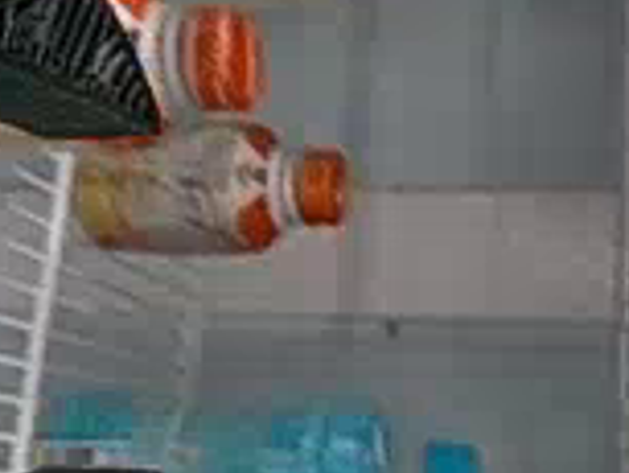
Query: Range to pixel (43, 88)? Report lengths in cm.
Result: 16.7 centimetres
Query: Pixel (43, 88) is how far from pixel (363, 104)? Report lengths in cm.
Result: 46.8 centimetres
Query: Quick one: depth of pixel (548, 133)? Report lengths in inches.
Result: 22.6 inches
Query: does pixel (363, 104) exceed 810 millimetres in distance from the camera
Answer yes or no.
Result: no
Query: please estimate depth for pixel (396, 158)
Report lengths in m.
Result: 0.604 metres
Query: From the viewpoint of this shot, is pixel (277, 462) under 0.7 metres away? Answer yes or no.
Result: yes
